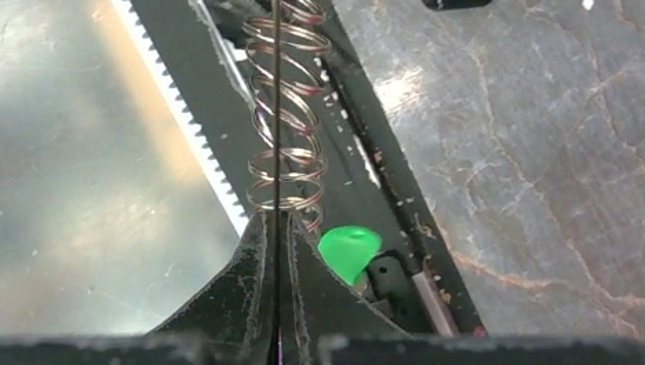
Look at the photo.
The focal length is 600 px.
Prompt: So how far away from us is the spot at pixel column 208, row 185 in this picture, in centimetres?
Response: 48.9 centimetres

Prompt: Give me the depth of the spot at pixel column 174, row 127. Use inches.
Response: 18.7 inches

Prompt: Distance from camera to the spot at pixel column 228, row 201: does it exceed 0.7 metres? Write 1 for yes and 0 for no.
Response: 0

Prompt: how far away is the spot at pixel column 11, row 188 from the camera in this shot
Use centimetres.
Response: 53.0 centimetres

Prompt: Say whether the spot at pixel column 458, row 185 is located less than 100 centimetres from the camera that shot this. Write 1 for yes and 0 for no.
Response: 1

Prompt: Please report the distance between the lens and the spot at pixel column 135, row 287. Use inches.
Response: 21.3 inches

